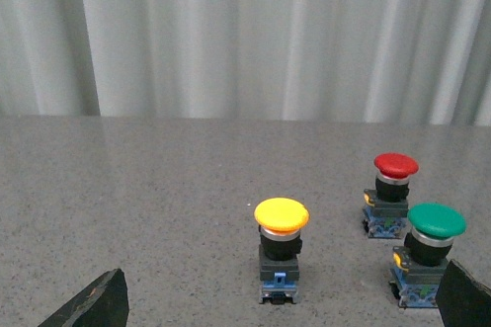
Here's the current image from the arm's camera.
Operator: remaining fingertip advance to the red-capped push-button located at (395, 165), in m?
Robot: about 0.235 meters
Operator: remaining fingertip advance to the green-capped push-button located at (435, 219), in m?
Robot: about 0.148 meters
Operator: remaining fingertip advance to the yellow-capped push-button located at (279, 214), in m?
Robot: about 0.154 meters
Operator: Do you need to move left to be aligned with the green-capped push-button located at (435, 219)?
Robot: no
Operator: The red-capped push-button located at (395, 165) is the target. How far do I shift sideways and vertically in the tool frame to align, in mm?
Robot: 127 millimeters to the right; 84 millimeters down
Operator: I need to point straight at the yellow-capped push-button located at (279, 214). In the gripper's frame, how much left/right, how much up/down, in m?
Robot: 0.017 meters to the right; 0.084 meters down
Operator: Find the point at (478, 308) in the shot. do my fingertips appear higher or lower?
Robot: higher
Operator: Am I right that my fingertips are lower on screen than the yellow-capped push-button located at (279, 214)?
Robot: yes
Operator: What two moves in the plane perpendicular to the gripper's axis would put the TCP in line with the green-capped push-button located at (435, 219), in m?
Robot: 0.125 meters to the right; 0.084 meters down
